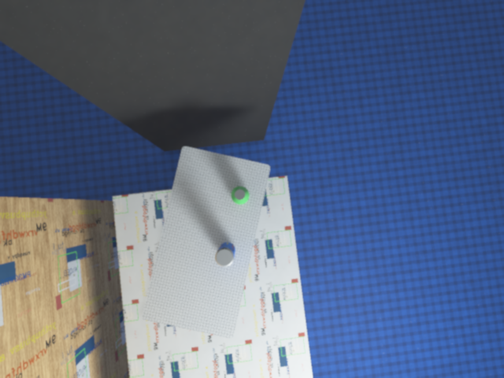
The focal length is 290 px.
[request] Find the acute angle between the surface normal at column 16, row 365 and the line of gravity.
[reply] About 90°
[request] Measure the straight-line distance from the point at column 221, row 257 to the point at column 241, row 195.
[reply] About 18.0cm
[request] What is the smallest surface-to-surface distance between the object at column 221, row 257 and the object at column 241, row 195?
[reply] About 12.6cm
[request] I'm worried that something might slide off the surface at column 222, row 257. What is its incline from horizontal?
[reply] About 0°
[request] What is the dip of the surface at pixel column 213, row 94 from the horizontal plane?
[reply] About 90°
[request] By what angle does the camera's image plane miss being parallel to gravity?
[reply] About 86°
